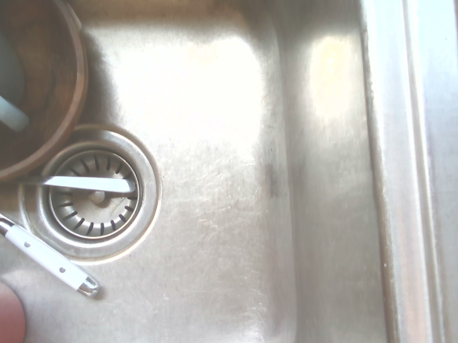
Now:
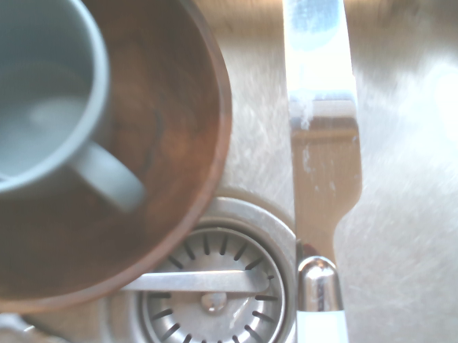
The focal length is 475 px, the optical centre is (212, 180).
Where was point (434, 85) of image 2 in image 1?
[240, 58]
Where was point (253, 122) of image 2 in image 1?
[119, 79]
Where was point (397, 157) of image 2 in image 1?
[212, 106]
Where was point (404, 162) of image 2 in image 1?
[216, 109]
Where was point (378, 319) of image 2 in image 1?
[189, 208]
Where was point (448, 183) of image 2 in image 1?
[243, 124]
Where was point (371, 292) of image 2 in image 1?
[187, 191]
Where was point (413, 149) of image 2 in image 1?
[222, 101]
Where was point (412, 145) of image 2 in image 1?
[222, 98]
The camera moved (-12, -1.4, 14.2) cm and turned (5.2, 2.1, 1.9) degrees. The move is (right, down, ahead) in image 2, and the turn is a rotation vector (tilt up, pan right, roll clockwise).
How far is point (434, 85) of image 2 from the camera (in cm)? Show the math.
Same point in image 1: (240, 58)
Lens distortion: small
Without the rotation = (240, 58) rotated by (-5.2, -2.1, -1.9) degrees = (219, 103)
Shift in x = 219 − 434 = -215 px
Pixels from centre = 219 − 212 = 7 px
Depth = (focal length × move right − pixels from centre × move ahead) ÷ shift = (475 × (-12) − 7 × 14.2) ÷ (-215) = (-5700 − 99.4) ÷ (-215) = -5799.4 ÷ (-215) = 27.0 cm
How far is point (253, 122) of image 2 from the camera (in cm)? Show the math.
Same point in image 1: (119, 79)
Lens distortion: small
Without the rotation = (119, 79) rotated by (-5.2, -2.1, -1.9) degrees = (100, 126)
Shift in x = 100 − 253 = -153 px
Pixels from centre = 100 − 212 = -112 px
Depth = (focal length × move right − pixels from centre × move ahead) ÷ shift = (475 × (-12) − (-112) × 14.2) ÷ (-153) = (-5700 − (-1590.4)) ÷ (-153) = -4109.6 ÷ (-153) = 26.9 cm
